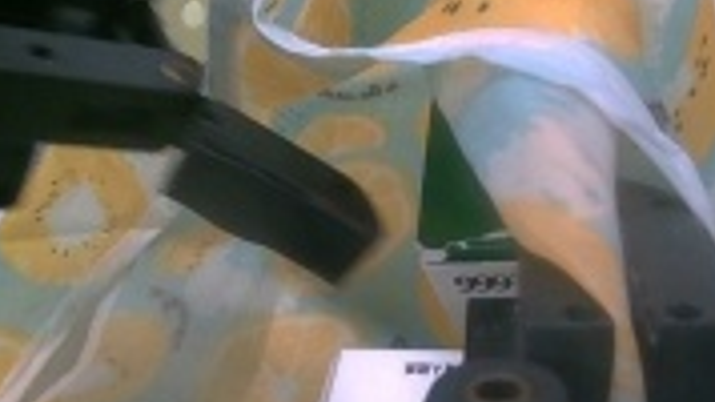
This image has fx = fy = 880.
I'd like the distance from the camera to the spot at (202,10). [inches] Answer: 13.0 in.
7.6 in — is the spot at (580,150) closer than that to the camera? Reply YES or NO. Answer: YES.
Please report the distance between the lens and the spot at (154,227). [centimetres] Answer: 27.6 cm.
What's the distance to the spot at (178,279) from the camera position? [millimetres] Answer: 264 mm.
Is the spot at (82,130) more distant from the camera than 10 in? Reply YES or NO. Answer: NO.
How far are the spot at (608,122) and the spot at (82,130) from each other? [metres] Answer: 0.093 m.
